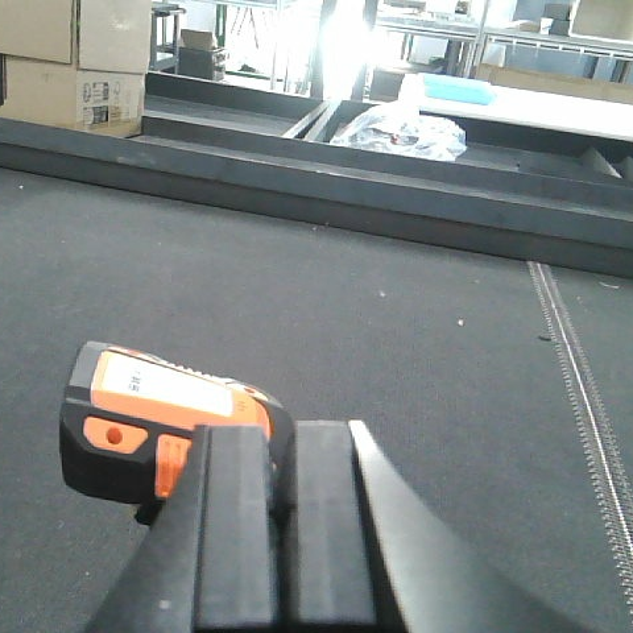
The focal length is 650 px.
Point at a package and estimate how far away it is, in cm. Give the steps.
Location: (392, 128)
Opposite edges: (354, 121), (465, 137)
Span in pixels = sqrt((465 - 354)^2 + (137 - 121)^2) = 112 px
Actual span: about 28.0 cm
Depth = focal length * actual span / span in pixels = 650 * 28.0 / 112 = 162.5 cm
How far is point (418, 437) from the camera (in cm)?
54.6
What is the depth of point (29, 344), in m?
0.612
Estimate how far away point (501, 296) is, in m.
0.789
